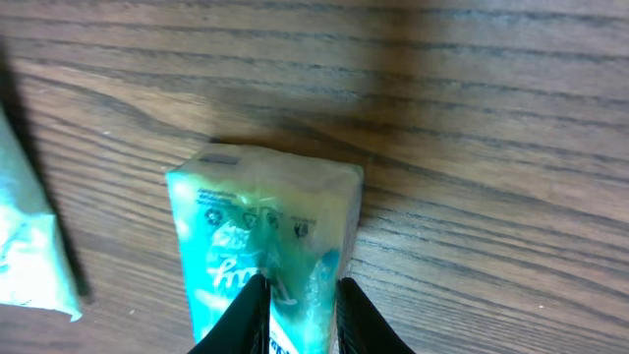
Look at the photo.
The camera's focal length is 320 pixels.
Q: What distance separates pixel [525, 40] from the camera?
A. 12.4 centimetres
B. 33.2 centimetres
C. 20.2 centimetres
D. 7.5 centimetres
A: D. 7.5 centimetres
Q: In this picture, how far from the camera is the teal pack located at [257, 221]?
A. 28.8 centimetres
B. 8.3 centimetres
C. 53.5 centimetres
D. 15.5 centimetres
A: B. 8.3 centimetres
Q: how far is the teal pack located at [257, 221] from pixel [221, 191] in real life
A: 1.2 centimetres
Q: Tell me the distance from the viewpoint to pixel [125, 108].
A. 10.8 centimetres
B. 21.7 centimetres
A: A. 10.8 centimetres
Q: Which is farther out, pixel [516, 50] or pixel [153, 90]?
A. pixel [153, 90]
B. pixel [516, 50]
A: A. pixel [153, 90]
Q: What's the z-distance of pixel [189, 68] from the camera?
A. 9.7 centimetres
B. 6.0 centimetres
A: A. 9.7 centimetres
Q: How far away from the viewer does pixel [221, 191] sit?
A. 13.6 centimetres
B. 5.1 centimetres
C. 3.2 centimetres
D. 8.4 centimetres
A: D. 8.4 centimetres
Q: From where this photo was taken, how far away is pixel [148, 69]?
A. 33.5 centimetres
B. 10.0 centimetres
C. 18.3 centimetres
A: B. 10.0 centimetres
